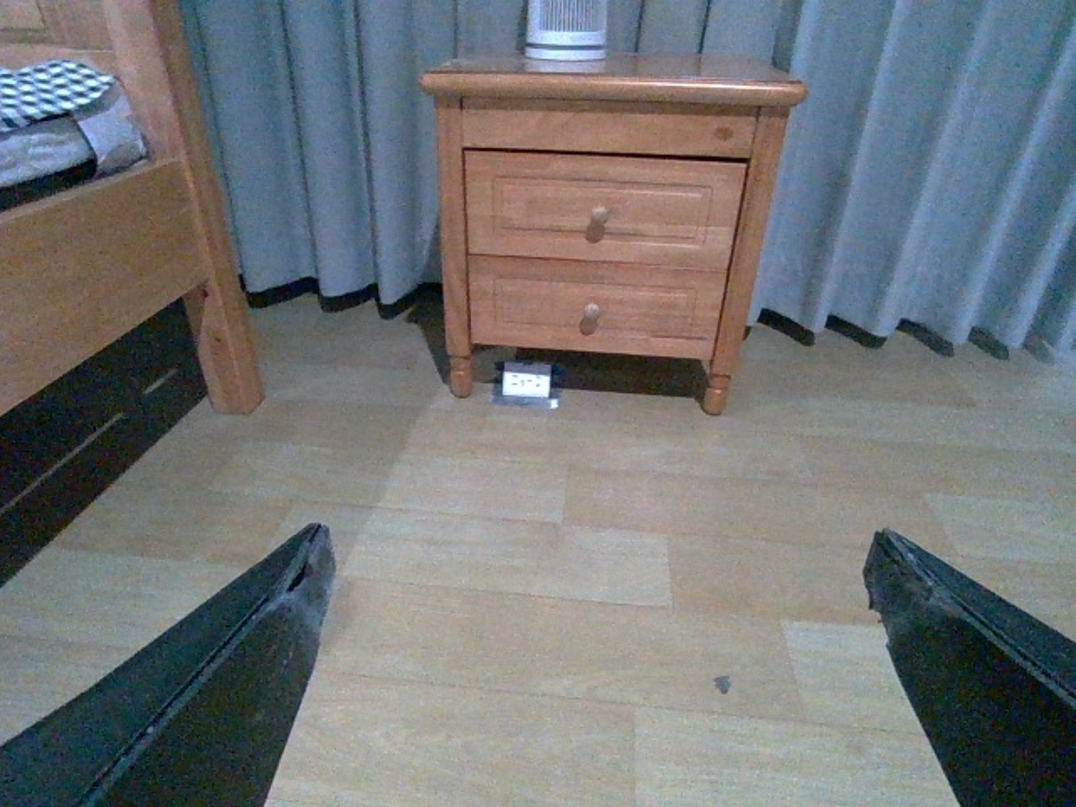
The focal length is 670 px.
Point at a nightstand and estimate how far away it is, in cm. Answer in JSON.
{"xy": [607, 185], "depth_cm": 90.1}
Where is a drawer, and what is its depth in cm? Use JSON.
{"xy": [535, 205], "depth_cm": 92.7}
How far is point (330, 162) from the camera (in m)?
1.203
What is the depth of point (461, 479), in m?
0.956
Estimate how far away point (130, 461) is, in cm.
97.3
